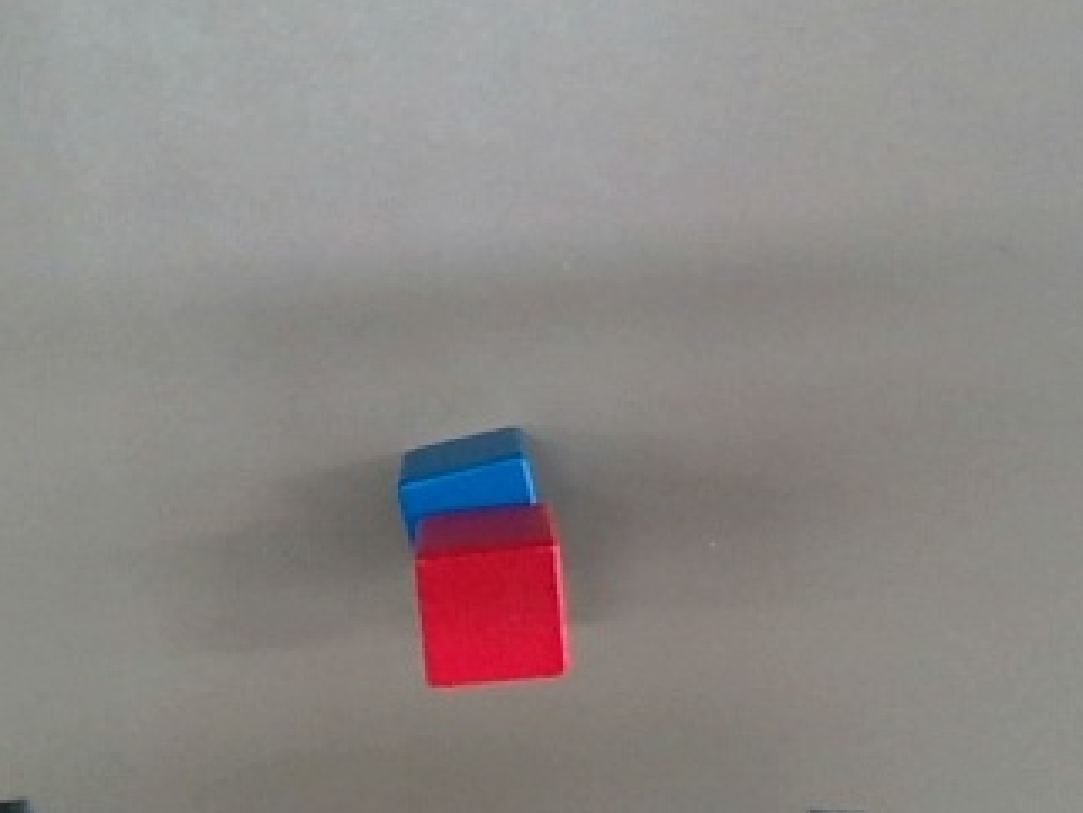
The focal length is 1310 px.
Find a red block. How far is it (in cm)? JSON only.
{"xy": [484, 561], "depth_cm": 44.2}
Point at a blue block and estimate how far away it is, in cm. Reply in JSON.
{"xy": [477, 473], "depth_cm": 48.8}
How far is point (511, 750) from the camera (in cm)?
56.0
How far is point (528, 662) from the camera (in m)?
0.448
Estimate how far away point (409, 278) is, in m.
0.521
